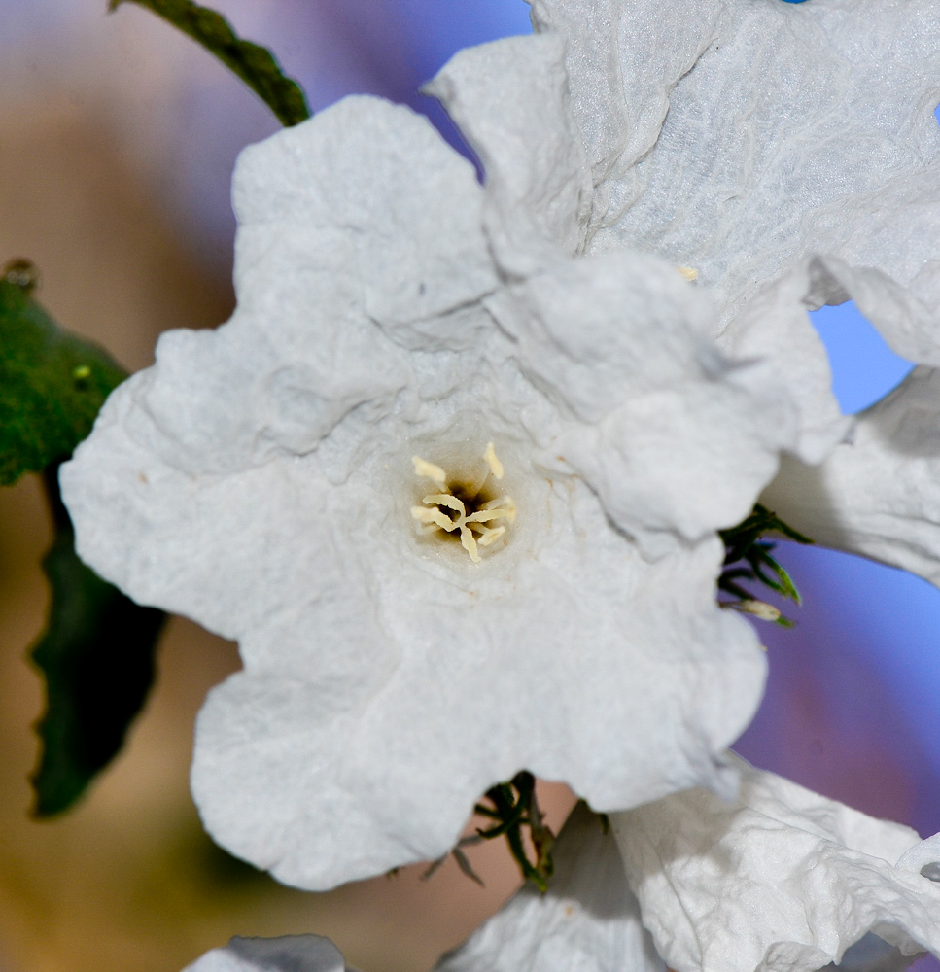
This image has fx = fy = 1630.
Tell me how far it is between the green leaf located at (87, 670) and the green calyx located at (757, 564). Tell me briefly.
Answer: Around 4.7 centimeters, point to point.
What's the depth of the flower center located at (465, 505) in this frame? Tell me briefly.
Answer: Looks like 9.6 centimeters.
What's the depth of the green leaf located at (87, 670) in this frame? Tell me briefly.
Answer: About 11.3 centimeters from the camera.
